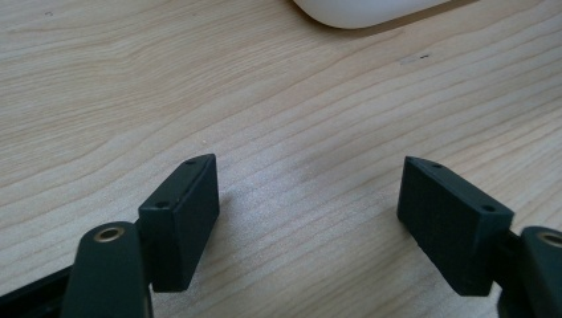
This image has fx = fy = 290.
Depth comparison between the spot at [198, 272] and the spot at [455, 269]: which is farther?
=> The spot at [198, 272]
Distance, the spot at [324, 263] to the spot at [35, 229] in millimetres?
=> Roughly 105 millimetres
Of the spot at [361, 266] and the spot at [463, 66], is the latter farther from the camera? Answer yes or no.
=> Yes
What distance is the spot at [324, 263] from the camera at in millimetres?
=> Roughly 99 millimetres
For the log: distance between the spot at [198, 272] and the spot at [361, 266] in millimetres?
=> Roughly 56 millimetres
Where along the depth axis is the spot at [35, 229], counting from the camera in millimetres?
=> Roughly 104 millimetres
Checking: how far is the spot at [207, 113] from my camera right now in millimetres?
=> Roughly 130 millimetres
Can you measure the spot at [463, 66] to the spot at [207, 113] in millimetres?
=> Roughly 129 millimetres
